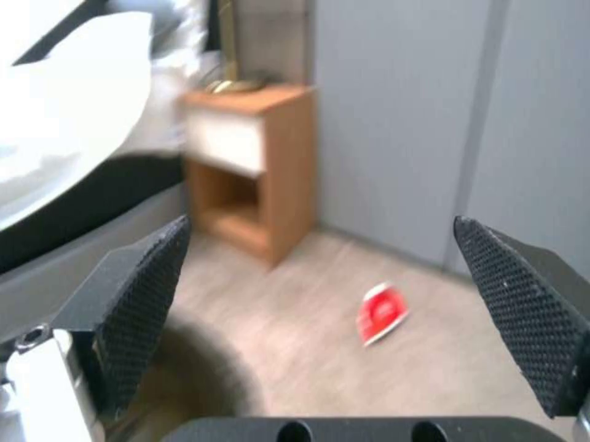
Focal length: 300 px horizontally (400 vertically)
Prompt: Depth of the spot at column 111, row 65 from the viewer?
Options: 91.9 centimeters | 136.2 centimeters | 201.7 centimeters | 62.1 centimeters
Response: 91.9 centimeters

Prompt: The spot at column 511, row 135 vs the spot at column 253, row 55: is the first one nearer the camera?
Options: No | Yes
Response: Yes

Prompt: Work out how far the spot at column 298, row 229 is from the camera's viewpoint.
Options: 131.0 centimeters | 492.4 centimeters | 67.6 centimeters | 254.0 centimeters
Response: 131.0 centimeters

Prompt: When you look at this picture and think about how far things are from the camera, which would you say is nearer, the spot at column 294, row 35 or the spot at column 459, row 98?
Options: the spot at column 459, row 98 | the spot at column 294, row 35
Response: the spot at column 459, row 98

